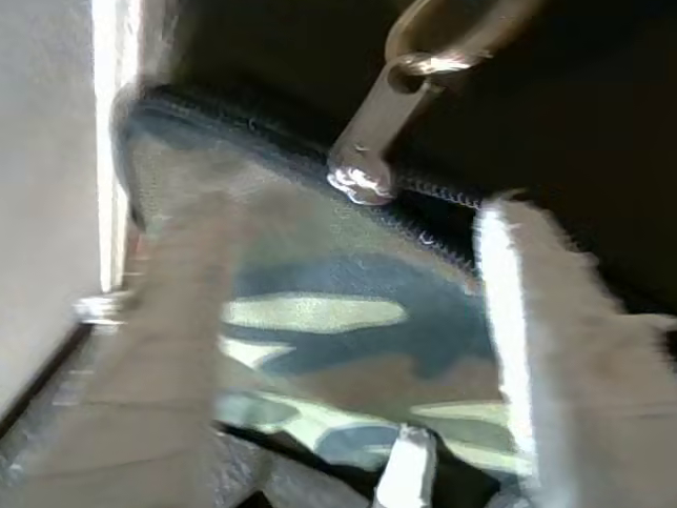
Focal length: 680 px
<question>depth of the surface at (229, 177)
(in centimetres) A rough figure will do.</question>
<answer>about 16 centimetres</answer>
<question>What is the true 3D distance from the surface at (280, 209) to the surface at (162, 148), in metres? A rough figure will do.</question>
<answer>about 0.03 metres</answer>
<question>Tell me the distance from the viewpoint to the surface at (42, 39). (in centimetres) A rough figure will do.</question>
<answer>about 29 centimetres</answer>
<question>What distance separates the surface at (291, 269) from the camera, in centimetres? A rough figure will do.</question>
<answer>about 18 centimetres</answer>
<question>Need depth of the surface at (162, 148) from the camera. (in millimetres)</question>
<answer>about 164 millimetres</answer>
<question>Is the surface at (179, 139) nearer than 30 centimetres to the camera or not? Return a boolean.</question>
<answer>true</answer>
